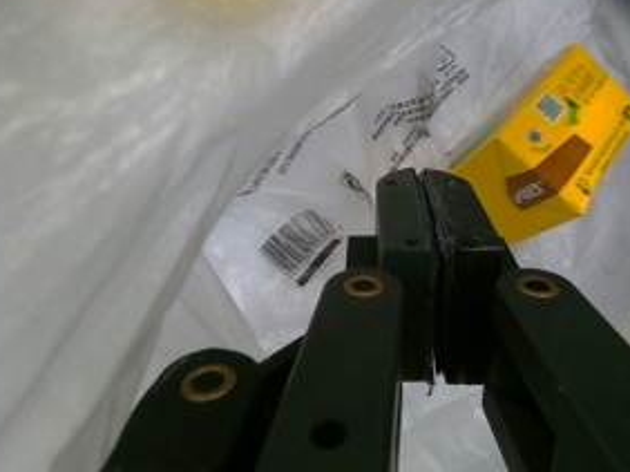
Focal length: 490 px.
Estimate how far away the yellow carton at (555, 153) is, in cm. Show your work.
True size ≈ 4.0 cm
Opposite edges: (511, 110), (594, 191)
Apparent size = √((594 − 511)² + (191 − 110)²) = 116 px
Distance = focal length × true size / apparent size = 490 × 4.0 / 116 = 16.9 cm
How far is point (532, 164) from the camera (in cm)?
16.4
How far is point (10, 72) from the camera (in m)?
0.210
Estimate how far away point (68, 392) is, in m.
0.197
